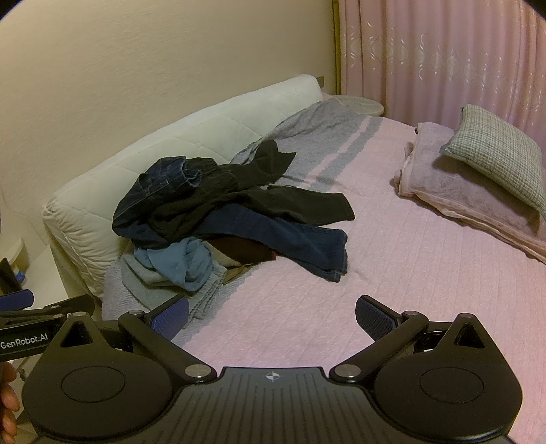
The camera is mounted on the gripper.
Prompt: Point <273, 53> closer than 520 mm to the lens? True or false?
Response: False.

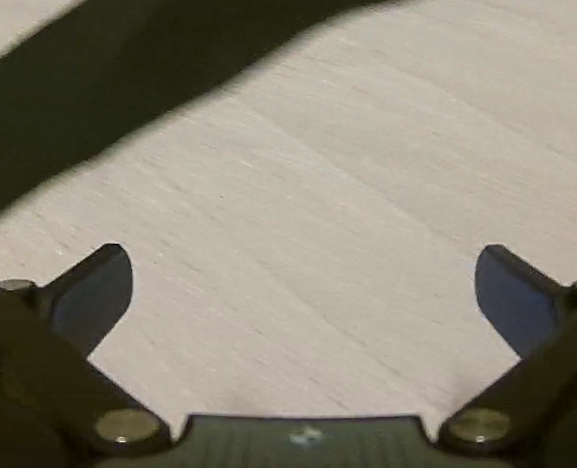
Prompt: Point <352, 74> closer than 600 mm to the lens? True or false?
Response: True.

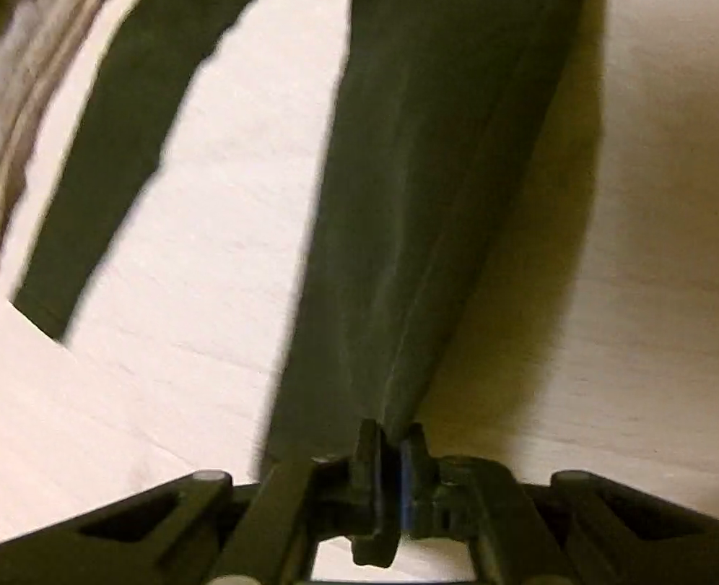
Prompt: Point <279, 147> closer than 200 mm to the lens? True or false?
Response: False.

